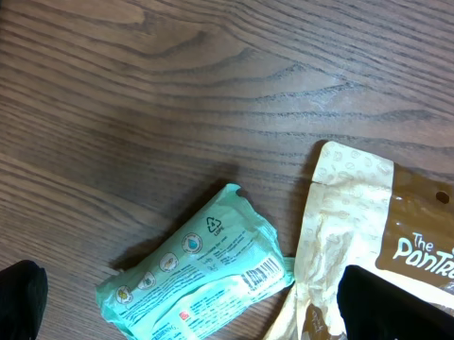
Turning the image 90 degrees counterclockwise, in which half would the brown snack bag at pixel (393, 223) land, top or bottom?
Top.
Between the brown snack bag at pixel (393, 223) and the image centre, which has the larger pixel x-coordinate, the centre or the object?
The object.
